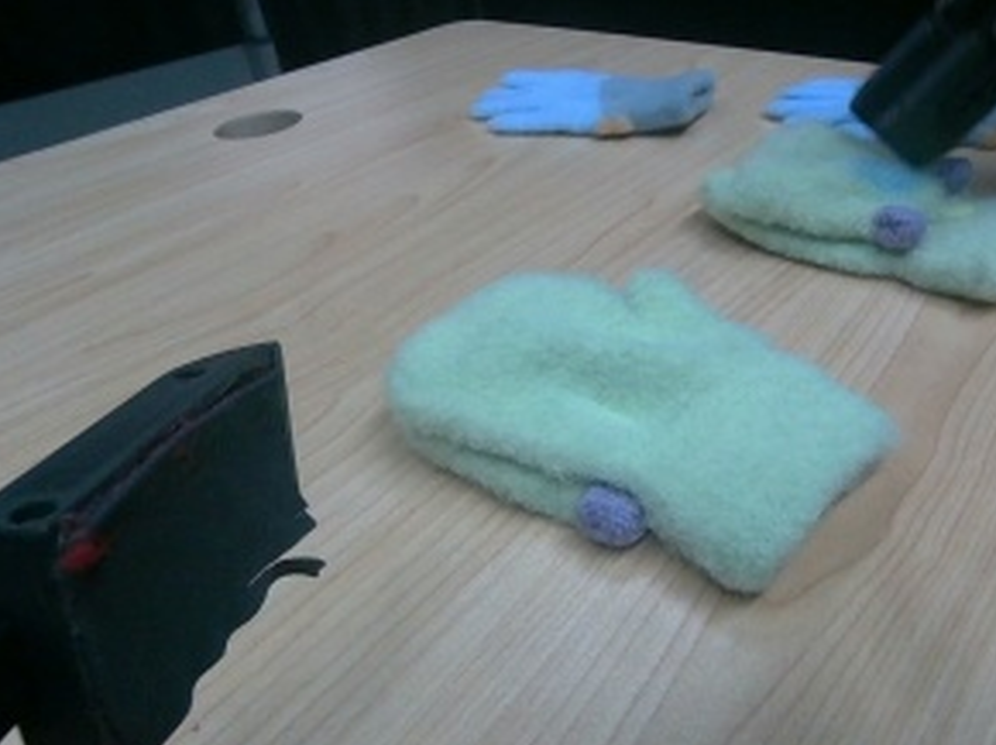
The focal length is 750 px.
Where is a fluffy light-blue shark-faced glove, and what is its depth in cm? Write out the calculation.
Pixel: (575, 101)
Opposite edges: (475, 102), (709, 102)
Apparent span = 709 - 475 = 234 px
Physical span: about 13.0 cm
Distance from the camera = focal length * physical span / apparent span = 750 * 13.0 / 234 = 41.7 cm
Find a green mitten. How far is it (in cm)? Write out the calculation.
Pixel: (582, 393)
Opposite edges: (447, 313), (824, 512)
Apparent span = sqrt((824 - 447)^2 + (512 - 313)^2) = 426 px
Physical span: about 10.4 cm
Distance from the camera = focal length * physical span / apparent span = 750 * 10.4 / 426 = 18.3 cm
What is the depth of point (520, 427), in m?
0.170
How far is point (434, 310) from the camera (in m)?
0.250
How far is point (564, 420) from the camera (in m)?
0.171
